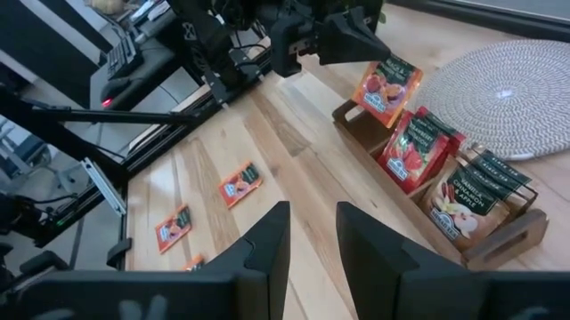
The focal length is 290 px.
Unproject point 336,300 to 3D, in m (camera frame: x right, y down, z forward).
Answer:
(0.054, 0.151, 0.312)

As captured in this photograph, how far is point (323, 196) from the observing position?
401 millimetres

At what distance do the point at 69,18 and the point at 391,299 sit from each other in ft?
13.965

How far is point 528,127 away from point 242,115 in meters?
0.482

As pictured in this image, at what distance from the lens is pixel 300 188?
0.429 meters

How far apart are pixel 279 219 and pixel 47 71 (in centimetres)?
408.5

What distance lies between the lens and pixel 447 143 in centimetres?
27.4

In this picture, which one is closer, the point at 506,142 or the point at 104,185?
the point at 506,142

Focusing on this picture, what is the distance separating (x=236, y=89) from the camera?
67.2 centimetres

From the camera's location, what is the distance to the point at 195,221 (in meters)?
0.499

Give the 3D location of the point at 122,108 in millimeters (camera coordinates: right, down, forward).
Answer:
(-526, -172, 925)

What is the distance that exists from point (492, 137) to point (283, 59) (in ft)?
0.828

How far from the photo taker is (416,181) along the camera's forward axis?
0.976 ft

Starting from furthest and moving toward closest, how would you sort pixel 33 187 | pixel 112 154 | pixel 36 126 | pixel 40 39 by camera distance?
1. pixel 40 39
2. pixel 33 187
3. pixel 112 154
4. pixel 36 126

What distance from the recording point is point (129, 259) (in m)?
0.524

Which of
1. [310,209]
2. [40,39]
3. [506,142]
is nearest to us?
[506,142]

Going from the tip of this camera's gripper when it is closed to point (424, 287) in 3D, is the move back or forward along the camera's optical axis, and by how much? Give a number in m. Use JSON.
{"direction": "back", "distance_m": 0.058}

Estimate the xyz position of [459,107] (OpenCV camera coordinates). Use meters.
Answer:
(0.224, -0.071, 0.371)

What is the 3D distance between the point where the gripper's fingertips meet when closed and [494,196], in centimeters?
19.6

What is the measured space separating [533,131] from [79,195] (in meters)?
0.911

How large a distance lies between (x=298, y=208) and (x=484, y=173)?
22.8cm

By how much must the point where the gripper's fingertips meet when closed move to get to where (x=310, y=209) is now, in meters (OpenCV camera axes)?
(0.023, 0.046, 0.291)

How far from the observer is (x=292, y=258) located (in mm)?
368

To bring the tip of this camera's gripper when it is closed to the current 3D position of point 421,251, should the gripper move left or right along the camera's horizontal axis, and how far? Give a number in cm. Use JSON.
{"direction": "right", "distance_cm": 2.1}

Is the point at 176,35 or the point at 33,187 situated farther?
the point at 33,187

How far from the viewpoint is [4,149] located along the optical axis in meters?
2.594

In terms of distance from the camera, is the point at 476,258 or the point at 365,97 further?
the point at 365,97
